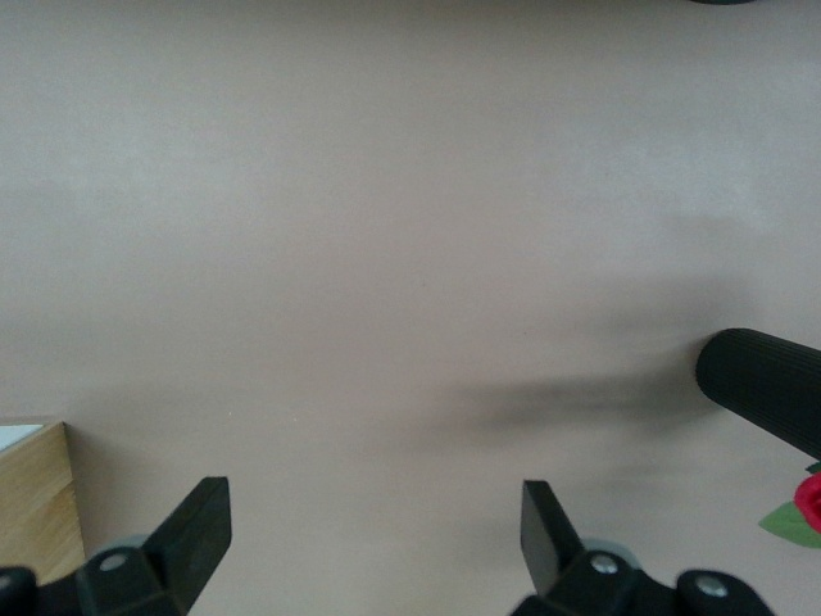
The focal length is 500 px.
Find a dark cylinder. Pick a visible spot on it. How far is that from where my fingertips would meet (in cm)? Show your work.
Where the fingertips would meet: at (381, 490), depth ≈ 16.4 cm
Dark cylinder: at (753, 372), depth ≈ 45.9 cm
Forward = object depth - fingertip depth = 45.9 - 16.4 = 29.5 cm
Right of the fingertips ≈ 32.8 cm
Down from the fingertips ≈ -0.1 cm
Total distance = sqrt(forward^2 + right^2 + down^2) = sqrt(29.5^2 + 32.8^2 + (-0.1)^2) = 44.1 cm
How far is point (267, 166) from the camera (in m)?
0.491
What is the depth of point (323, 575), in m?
0.578
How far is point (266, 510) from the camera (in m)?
0.559
